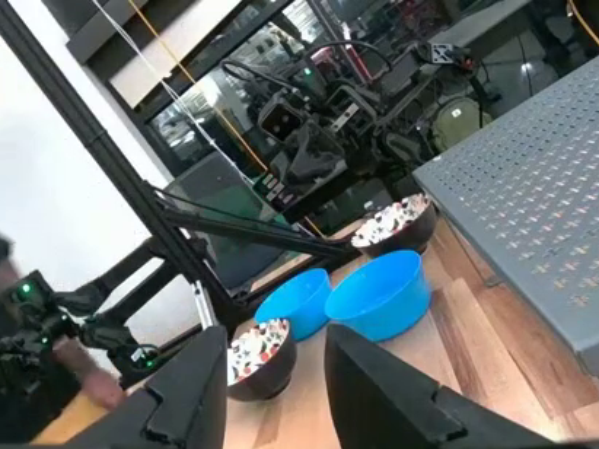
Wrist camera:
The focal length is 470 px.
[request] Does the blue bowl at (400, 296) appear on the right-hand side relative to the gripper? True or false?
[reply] True
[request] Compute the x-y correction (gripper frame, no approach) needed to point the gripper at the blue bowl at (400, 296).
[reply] Right by 15.4 centimetres; down by 14.3 centimetres
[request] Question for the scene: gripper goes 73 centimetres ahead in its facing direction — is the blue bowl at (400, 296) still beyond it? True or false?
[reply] False
